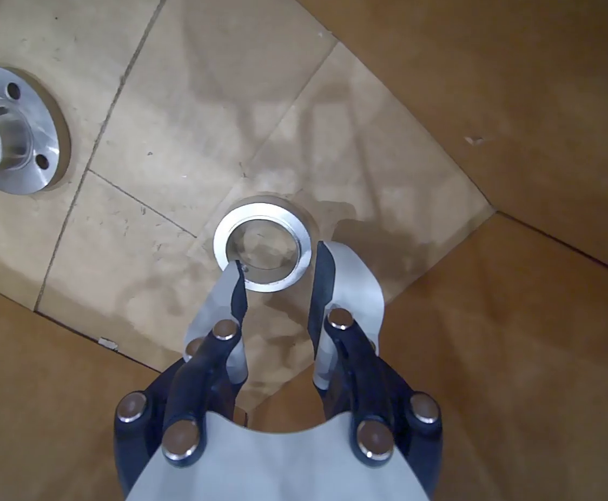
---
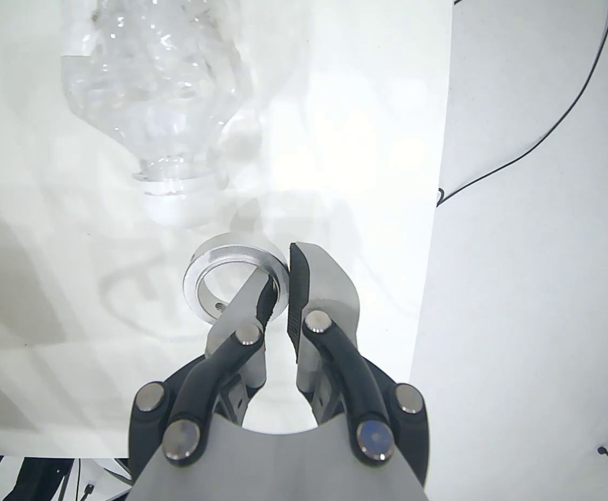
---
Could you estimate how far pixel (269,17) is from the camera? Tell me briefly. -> The depth of pixel (269,17) is 10.6 cm.
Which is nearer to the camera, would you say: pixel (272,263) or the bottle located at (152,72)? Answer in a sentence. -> Of pixel (272,263) and the bottle located at (152,72), the shallower in depth is the bottle located at (152,72).
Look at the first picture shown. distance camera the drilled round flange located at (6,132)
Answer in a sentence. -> The drilled round flange located at (6,132) has a depth from the camera of 10.3 cm.
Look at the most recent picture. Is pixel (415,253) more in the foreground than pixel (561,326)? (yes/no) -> yes
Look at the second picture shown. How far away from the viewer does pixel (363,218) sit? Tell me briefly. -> In camera coordinates, pixel (363,218) has a depth of 15.4 cm.
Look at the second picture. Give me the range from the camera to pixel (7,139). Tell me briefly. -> The camera is separated from pixel (7,139) by 11.6 cm.
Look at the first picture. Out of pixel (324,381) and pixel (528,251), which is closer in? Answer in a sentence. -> Of pixel (324,381) and pixel (528,251), the one in front from the camera's view is pixel (324,381).
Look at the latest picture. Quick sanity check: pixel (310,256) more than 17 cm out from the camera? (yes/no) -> no
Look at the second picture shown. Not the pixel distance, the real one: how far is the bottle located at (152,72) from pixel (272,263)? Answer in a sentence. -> Measured point to point, the bottle located at (152,72) and pixel (272,263) are 8.4 cm apart.
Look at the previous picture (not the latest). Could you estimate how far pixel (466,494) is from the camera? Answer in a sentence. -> From the look of it, pixel (466,494) is 8.0 cm from the camera.
